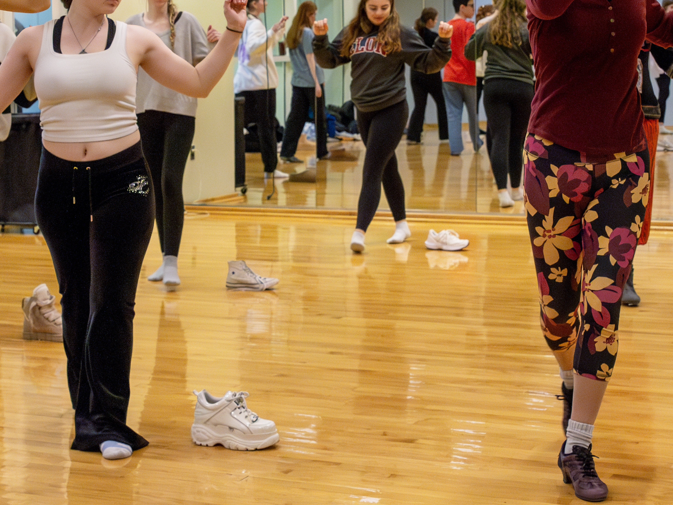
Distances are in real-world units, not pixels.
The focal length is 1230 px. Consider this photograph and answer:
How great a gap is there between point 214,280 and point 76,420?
2.92 meters

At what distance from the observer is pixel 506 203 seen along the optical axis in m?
9.15

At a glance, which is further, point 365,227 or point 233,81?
point 233,81

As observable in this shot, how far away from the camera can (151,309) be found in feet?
19.7

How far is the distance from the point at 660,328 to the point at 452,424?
177 cm

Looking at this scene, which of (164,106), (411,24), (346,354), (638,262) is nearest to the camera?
(346,354)

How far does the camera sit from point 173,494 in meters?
3.49

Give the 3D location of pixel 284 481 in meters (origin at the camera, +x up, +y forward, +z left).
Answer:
(-0.66, 3.59, 0.15)

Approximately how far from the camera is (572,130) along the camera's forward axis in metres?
3.27

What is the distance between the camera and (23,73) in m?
3.70

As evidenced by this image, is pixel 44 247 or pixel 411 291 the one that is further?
pixel 44 247

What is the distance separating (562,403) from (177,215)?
2.77 m

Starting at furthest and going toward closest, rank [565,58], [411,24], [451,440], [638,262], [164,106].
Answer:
[411,24] > [638,262] > [164,106] > [451,440] > [565,58]

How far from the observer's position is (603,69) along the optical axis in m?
3.28

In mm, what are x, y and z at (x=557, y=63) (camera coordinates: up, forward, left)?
(505, 3306, -586)

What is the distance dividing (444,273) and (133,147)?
3500 millimetres

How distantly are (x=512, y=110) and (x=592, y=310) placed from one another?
5.29 meters

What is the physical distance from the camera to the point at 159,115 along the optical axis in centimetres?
607

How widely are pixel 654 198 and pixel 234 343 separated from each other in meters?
5.18

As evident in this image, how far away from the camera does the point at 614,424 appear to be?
13.7ft

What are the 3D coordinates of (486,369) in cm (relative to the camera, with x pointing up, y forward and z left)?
(-45, 489, -58)

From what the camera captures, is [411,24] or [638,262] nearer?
[638,262]

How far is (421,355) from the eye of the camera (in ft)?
16.8
